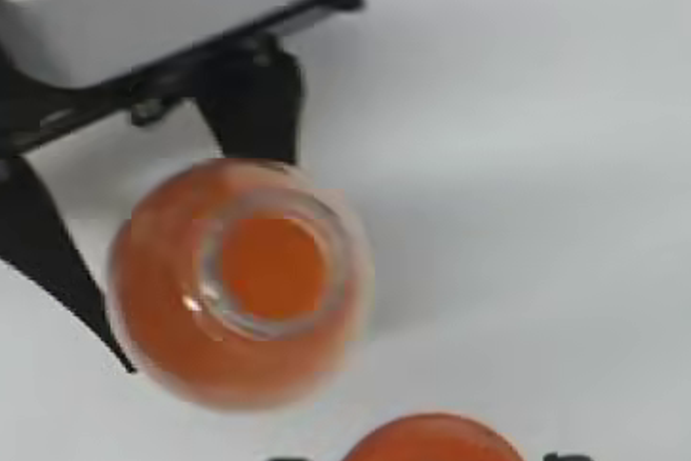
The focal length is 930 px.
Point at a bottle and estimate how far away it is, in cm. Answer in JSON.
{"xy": [238, 267], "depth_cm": 18.6}
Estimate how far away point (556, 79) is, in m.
0.43
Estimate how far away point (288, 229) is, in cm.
18.8
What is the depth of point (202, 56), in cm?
26.4
